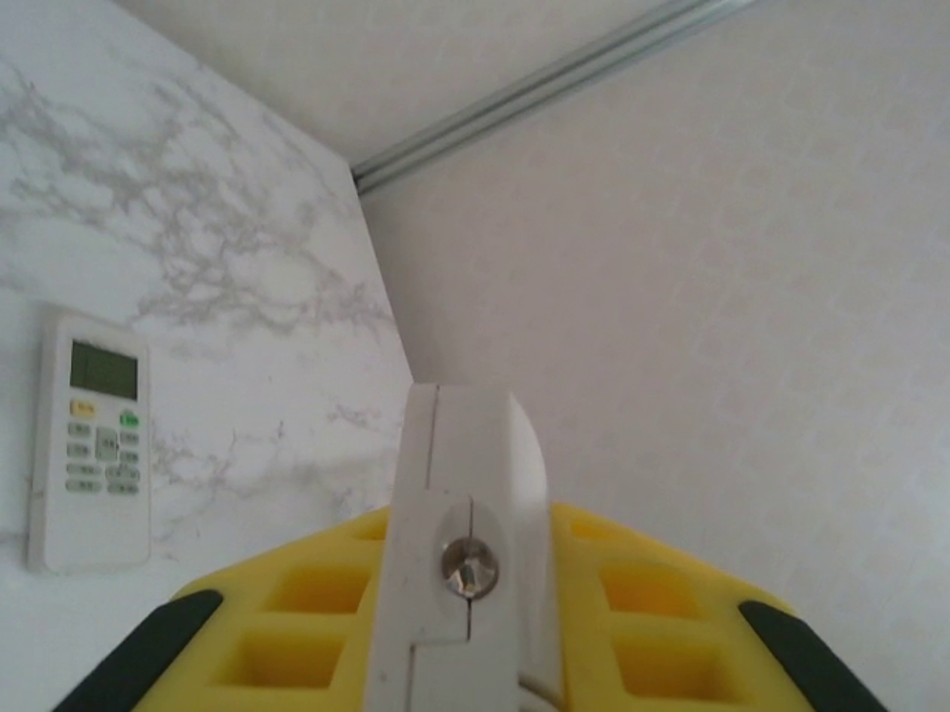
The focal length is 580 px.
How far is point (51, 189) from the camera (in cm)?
33.5
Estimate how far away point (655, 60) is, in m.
0.711
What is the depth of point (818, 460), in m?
0.620
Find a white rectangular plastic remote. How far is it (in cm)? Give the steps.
Position in the image: (91, 503)
Endpoints: (89, 318), (89, 570)
Size in pixels = 570 - 318 = 252 px
True size ≈ 13.0 cm
Distance = focal length * true size / size in pixels = 580 * 13.0 / 252 = 29.9 cm
